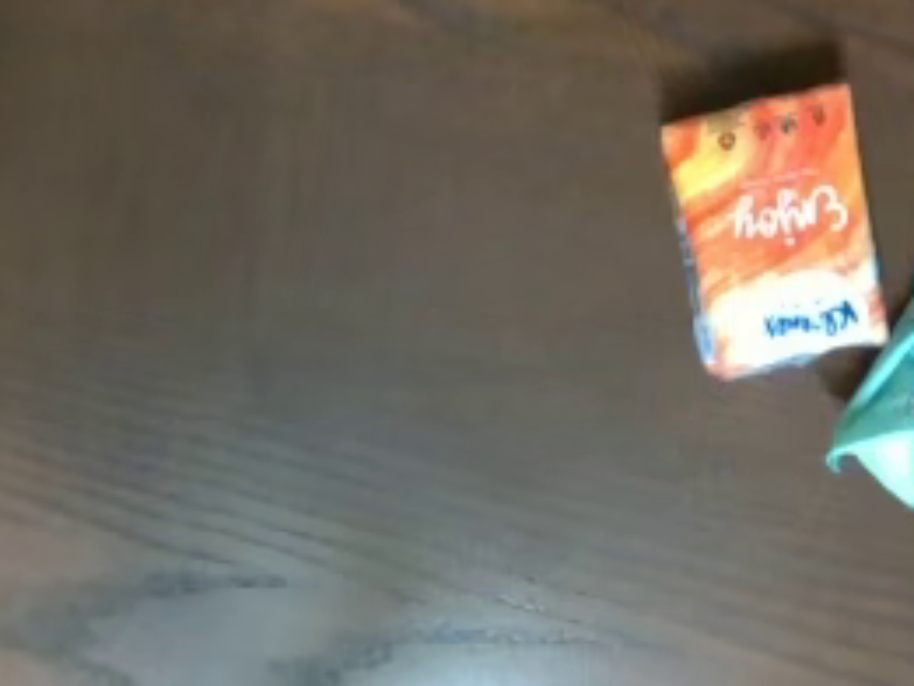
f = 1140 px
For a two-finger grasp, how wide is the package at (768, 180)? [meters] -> roughly 0.050 meters
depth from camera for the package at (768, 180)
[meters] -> roughly 0.314 meters
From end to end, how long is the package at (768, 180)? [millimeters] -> roughly 73 millimeters
